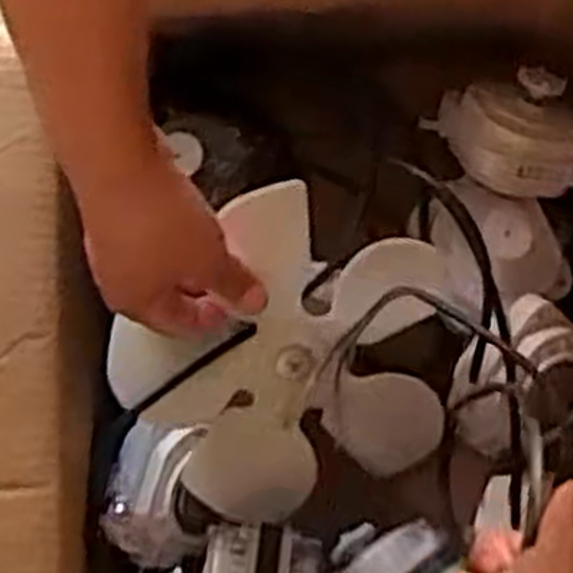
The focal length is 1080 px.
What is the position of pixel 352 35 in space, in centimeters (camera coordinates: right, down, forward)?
(4.2, -16.1, 67.6)

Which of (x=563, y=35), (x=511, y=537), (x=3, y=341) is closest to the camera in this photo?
(x=511, y=537)

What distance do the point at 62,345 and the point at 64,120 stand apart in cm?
17.6

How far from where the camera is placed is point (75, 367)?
23.73 inches

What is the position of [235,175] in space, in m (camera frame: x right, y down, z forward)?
(-0.030, -0.066, 0.640)

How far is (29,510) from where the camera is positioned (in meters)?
0.568

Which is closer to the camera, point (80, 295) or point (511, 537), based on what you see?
point (511, 537)

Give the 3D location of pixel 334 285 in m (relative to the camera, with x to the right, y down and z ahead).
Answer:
(0.026, -0.001, 0.583)

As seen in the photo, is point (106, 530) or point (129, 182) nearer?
point (129, 182)

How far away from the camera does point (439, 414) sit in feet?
1.988

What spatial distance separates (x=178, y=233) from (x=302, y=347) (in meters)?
0.115

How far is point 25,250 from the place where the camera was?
0.580 meters

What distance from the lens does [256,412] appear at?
0.603m

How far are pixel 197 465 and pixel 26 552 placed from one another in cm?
10.2

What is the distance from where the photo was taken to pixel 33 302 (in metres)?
0.580

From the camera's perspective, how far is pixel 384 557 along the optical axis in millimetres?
569

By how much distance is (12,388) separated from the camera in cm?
57.2

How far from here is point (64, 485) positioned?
1.913ft

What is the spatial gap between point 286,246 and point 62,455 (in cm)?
16.0

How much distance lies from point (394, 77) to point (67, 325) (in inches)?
10.03

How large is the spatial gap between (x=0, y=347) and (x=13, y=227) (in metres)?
0.063

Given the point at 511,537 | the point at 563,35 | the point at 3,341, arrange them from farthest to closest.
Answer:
the point at 563,35 → the point at 3,341 → the point at 511,537
